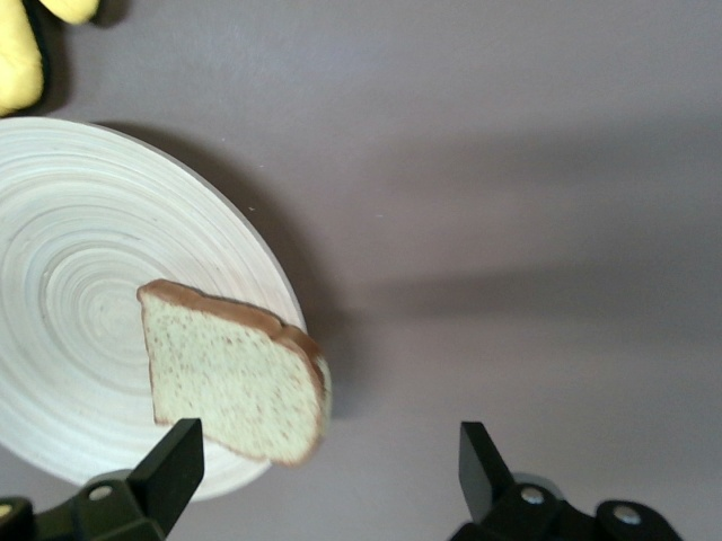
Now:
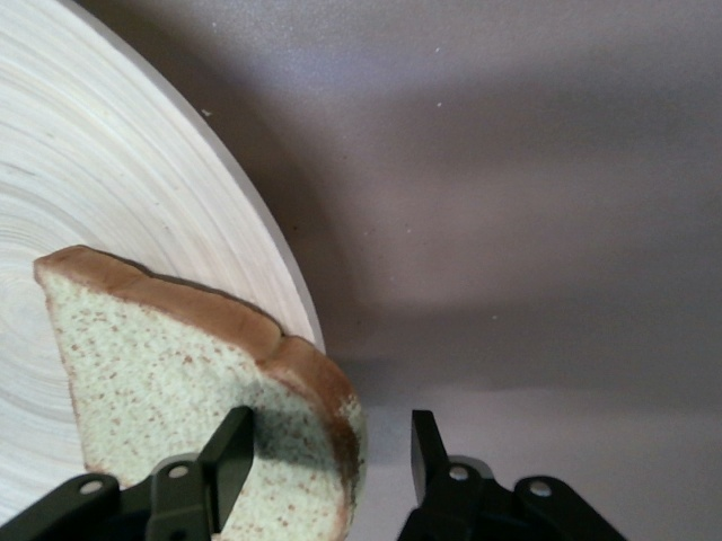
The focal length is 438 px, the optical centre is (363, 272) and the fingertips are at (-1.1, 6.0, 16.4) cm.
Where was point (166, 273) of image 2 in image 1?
[214, 294]
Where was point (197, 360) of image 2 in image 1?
[234, 341]
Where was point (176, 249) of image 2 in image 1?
[222, 280]
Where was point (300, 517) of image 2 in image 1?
[294, 429]
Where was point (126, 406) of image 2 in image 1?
[187, 375]
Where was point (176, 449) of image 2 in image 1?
[218, 398]
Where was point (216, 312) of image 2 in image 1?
[244, 314]
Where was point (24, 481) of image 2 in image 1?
[106, 439]
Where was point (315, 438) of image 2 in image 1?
[303, 377]
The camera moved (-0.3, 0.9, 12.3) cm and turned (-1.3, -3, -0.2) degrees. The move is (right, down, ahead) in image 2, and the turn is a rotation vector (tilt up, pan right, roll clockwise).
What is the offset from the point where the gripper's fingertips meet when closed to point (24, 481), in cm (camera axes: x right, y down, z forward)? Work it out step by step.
In image 1: (106, 439)
Lens distortion: small
With the camera's turn undone = (106, 439) rotated by (1.3, 3, 0.2) degrees = (137, 422)
Parallax in x = 137 - 24 = 113 px
Pixels from centre = 137 - 363 = -226 px
Depth = (focal length × move right - pixels from centre × move ahead) / parallax = (438 × (-0.3) - (-226) × 12.3) / 113 = (-131.4 - (-2779.8)) / 113 = 2648.4 / 113 = 23.4 cm
Right of the camera ≈ -18.3 cm
Down from the camera ≈ 11.4 cm
From the fingertips = (right, down, depth) - fingertips = (-18.3, 11.4, 23.4) - (-1.1, 6.0, 16.4) = (-17.2, 5.4, 7.0) cm
Between the fingers? no
